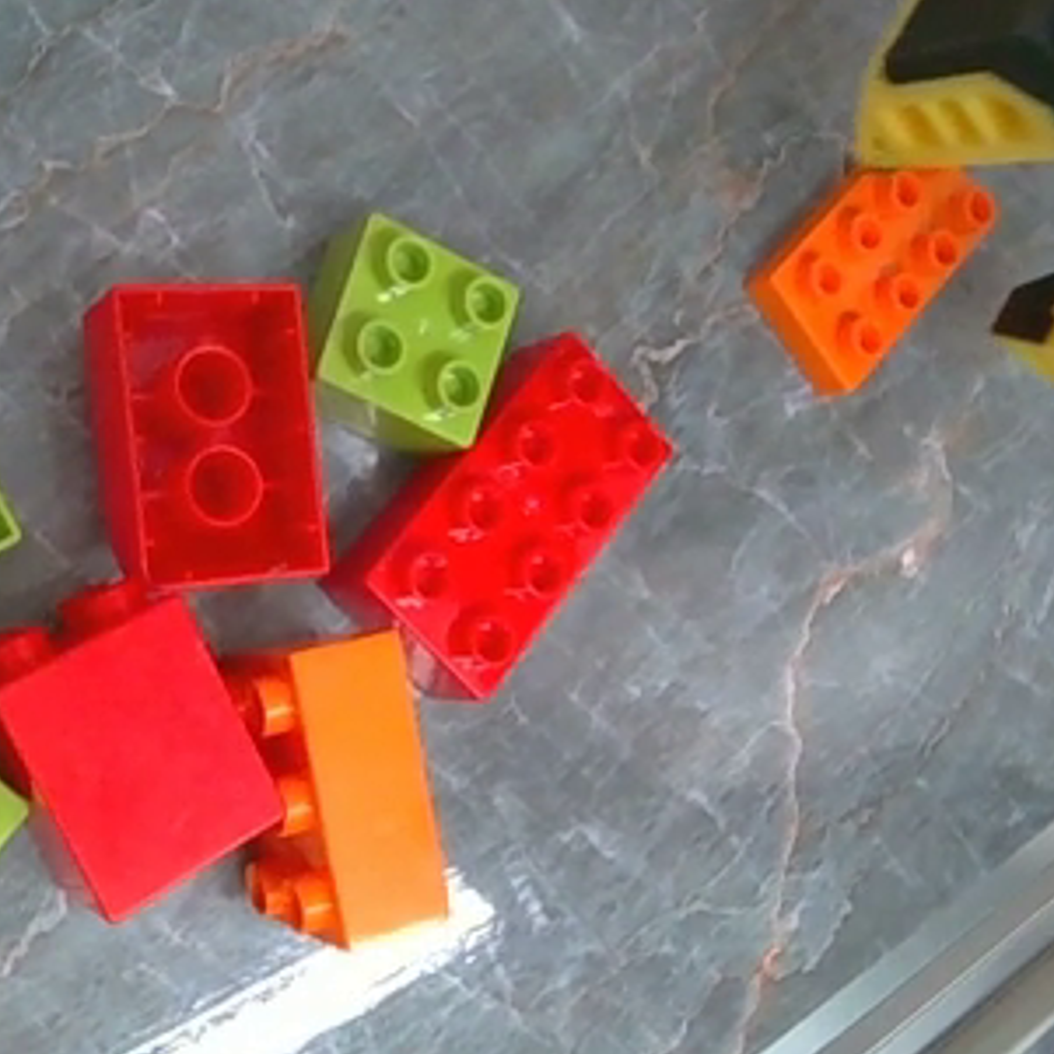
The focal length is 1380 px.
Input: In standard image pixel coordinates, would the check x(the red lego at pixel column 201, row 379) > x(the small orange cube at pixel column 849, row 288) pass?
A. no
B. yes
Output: A. no
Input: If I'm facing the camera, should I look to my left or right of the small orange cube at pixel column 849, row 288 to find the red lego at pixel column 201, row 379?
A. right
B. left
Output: A. right
